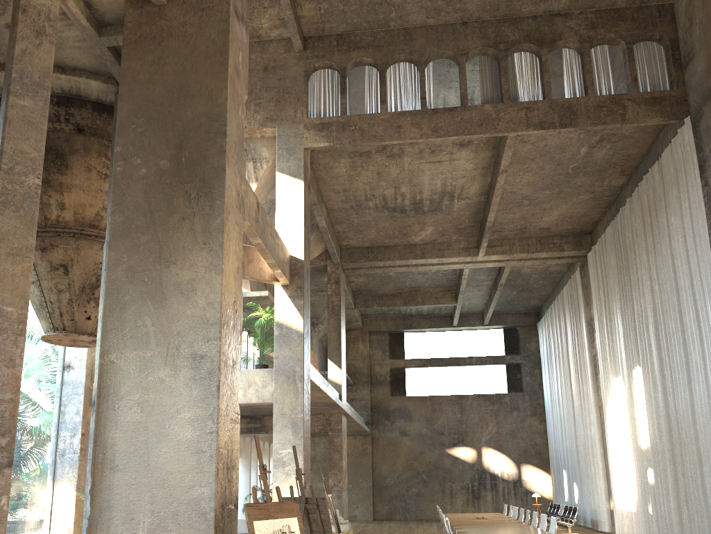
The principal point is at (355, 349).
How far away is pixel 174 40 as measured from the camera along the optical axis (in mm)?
5938

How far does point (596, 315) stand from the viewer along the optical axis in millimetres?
18748

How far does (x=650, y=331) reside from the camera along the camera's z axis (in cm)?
1457

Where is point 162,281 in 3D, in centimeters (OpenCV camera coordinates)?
(-172, -60, 541)

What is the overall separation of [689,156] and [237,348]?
10.9 meters

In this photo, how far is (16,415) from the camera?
15.5 ft

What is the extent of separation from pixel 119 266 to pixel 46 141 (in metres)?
3.19

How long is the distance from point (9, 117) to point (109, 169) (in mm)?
2784

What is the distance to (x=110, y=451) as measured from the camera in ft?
16.9

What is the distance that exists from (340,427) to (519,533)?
29.8 feet

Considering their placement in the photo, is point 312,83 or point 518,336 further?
point 518,336

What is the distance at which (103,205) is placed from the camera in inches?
310

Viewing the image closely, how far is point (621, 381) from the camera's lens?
55.1 ft

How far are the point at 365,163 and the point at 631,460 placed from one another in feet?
34.0

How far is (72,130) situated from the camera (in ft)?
24.7

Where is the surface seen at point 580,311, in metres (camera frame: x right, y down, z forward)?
(7.61, -1.27, 20.60)

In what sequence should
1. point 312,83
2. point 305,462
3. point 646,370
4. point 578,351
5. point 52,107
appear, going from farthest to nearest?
point 578,351
point 646,370
point 312,83
point 305,462
point 52,107

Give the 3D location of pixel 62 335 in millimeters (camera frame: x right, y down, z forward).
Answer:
(-3881, -187, 8092)

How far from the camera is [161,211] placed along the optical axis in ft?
18.3

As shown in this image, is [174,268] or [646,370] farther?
[646,370]

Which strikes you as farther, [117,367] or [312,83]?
[312,83]

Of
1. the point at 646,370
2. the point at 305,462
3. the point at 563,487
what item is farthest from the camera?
the point at 563,487

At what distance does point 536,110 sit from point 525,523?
348 inches
